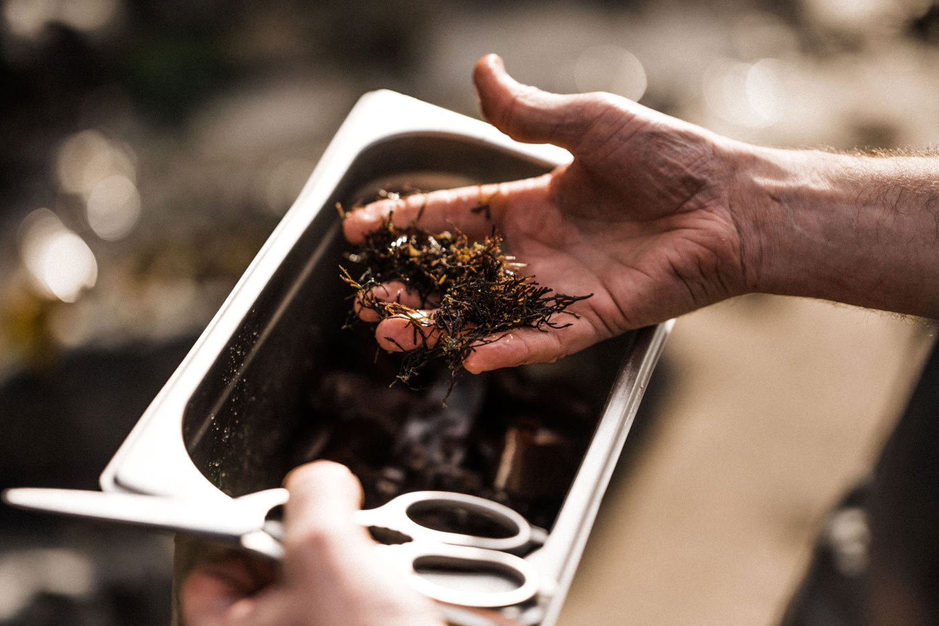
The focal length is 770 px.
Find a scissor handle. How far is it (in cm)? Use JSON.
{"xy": [450, 501], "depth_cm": 29.3}
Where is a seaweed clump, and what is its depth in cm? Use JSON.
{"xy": [451, 291], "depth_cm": 31.5}
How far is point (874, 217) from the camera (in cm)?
33.9
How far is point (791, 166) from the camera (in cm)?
35.5
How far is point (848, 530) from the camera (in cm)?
46.2
